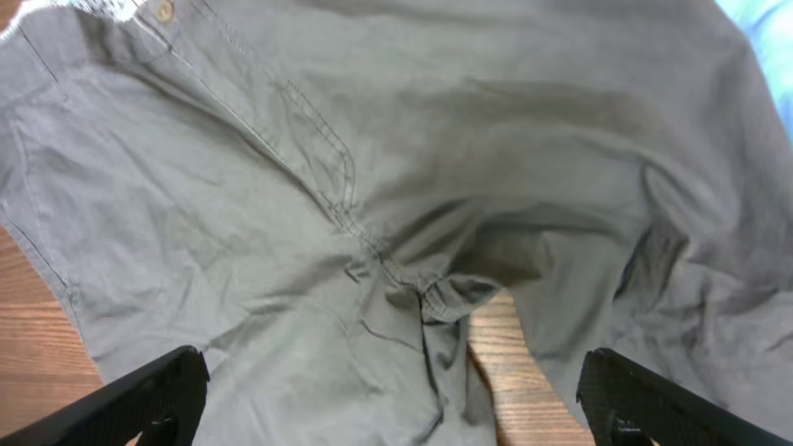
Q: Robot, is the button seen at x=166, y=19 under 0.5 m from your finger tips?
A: Yes.
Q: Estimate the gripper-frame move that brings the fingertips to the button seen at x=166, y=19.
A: Left: 0.162 m, up: 0.084 m, forward: 0.243 m.
